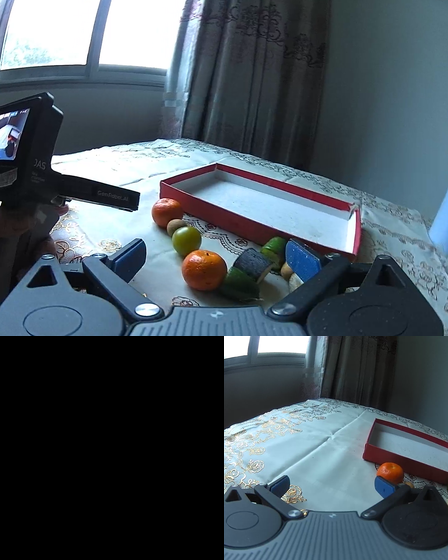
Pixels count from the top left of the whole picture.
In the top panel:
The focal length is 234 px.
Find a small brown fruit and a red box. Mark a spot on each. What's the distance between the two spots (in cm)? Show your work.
Small brown fruit: at (176, 223), depth ≈ 29.0 cm
Red box: at (258, 227), depth ≈ 29.3 cm
Gap in the image plane ≈ 10.5 cm
Depth gap = 29.3 - 29.0 = 0.3 cm
Straight-line distance = √(gap in the image plane² + depth gap²) = √(10.5² + 0.3²) = 10.5 cm
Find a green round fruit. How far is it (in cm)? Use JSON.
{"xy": [186, 240], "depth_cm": 25.6}
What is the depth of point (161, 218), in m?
0.305
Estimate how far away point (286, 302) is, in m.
0.060
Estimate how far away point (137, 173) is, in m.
0.488
